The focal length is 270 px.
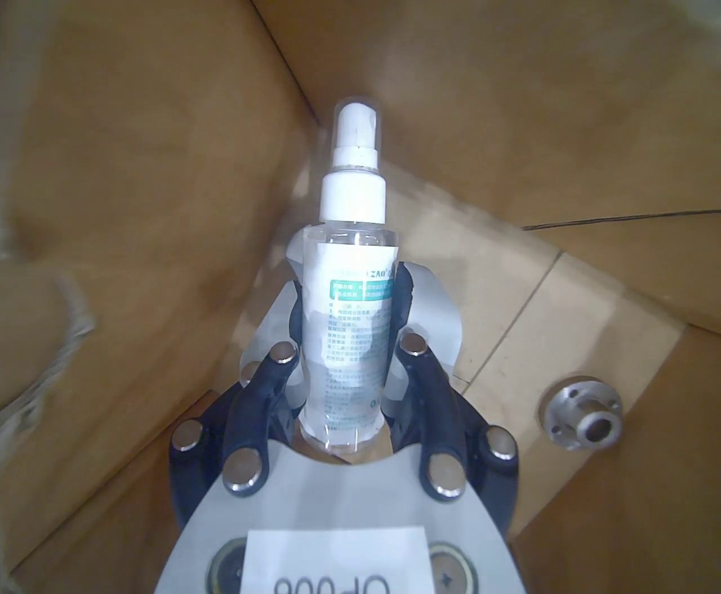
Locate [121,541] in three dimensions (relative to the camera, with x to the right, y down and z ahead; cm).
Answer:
(-10.6, 11.9, 11.7)

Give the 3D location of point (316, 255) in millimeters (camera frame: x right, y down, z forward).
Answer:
(-12, -14, 107)

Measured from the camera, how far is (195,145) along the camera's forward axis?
3.57 inches

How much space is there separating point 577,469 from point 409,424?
221mm

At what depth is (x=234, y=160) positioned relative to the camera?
0.114 m

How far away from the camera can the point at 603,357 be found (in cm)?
17.3

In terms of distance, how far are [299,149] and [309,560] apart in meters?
0.182

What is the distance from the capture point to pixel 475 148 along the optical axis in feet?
0.362

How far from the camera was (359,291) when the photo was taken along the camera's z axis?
0.106 m

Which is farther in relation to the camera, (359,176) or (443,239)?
(443,239)

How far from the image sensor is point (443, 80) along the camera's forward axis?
0.270 ft

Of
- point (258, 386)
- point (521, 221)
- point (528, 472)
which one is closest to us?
point (258, 386)

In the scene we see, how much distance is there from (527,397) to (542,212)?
13.4 cm

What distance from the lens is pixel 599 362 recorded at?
17.4 cm

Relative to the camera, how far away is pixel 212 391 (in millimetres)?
222

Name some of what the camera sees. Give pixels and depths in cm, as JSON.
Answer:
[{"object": "metal flange", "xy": [584, 422], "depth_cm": 16.3}, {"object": "cardboard box", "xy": [141, 168], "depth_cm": 7.7}, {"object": "spray bottle", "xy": [354, 197], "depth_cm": 10.6}]

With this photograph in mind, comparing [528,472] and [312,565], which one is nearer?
[312,565]

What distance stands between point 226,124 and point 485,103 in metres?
0.092
